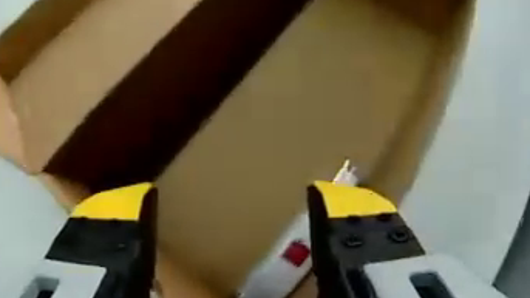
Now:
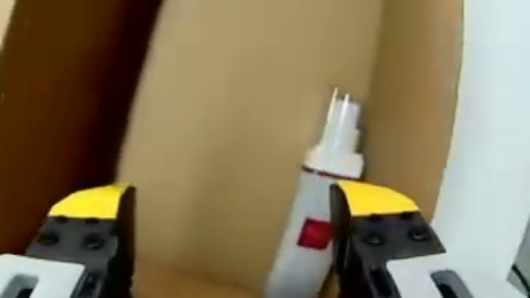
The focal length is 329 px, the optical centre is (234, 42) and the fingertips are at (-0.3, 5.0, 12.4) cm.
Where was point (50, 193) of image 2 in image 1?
[110, 164]
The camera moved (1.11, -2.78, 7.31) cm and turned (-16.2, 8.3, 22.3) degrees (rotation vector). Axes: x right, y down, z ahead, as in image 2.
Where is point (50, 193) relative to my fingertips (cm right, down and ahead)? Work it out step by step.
Same point in image 1: (110, 164)
Lens distortion: too large to triangulate
Estimated depth ≈ 13.1 cm
Right of the camera ≈ -9.1 cm
Down from the camera ≈ 7.5 cm
From the fingertips = (right, down, depth) − fingertips = (-9.1, 7.5, 13.1) − (-0.3, 5.0, 12.4) = (-8.8, 2.5, 0.7) cm
Between the fingers? no
